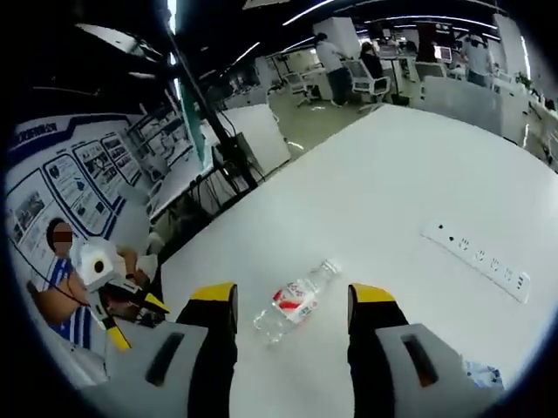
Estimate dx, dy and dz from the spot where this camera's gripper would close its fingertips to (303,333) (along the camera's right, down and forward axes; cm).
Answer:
(1.3, 14.7, 10.6)

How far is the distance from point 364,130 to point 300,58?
486.9 cm

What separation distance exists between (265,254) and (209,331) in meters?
0.327

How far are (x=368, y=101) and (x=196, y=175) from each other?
10.500ft

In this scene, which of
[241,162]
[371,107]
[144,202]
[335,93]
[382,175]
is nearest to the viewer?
[382,175]

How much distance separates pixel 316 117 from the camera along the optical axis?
3032mm

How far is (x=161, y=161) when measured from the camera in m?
2.347

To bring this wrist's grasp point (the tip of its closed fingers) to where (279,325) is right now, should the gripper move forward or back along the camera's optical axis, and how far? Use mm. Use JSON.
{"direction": "forward", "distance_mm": 91}

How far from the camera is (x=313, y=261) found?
1.065ft

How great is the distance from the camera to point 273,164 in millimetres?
2121

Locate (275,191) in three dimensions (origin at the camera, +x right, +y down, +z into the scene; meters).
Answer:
(-0.035, -0.034, 0.530)

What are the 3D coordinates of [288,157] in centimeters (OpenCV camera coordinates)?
(0.2, -55.6, 218.9)

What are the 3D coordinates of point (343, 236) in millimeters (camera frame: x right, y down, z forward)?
(106, 64, 339)

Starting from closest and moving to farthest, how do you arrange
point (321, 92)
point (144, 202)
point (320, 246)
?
1. point (320, 246)
2. point (144, 202)
3. point (321, 92)

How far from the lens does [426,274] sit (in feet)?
0.707

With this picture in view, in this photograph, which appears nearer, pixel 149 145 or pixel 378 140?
pixel 378 140

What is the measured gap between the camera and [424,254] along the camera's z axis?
9.47 inches

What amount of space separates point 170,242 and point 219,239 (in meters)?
0.700

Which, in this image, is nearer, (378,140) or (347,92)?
(378,140)

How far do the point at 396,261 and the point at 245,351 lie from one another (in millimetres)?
299

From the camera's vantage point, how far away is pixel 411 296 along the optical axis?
0.205 meters

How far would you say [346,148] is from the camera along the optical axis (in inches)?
21.98

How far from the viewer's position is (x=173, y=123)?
3.431 meters

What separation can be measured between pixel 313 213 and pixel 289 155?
6.142ft

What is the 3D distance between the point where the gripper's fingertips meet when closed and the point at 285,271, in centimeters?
21.7

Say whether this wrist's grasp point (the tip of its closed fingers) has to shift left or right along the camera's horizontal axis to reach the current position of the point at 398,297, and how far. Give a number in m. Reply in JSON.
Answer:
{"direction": "right", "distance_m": 0.157}

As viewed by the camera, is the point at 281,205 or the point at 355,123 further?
the point at 355,123
